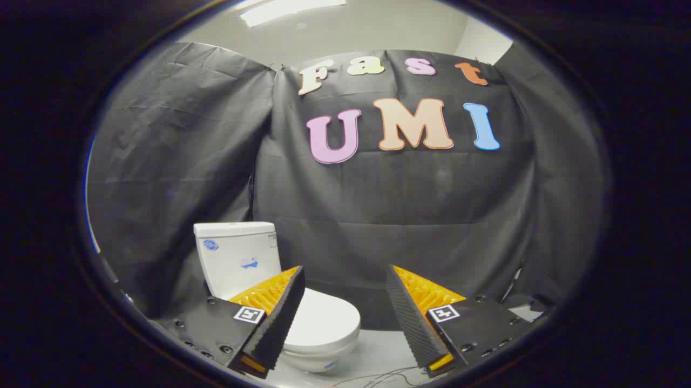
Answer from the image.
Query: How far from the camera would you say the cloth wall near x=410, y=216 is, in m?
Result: 0.727m
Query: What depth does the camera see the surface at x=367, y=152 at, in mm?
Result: 773mm
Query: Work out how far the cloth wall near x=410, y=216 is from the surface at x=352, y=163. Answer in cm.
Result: 38.0cm
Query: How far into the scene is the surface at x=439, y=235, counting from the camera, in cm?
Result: 68.9cm
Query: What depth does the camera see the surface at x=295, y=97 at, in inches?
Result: 35.3in
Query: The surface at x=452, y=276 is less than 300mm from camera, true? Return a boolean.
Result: false
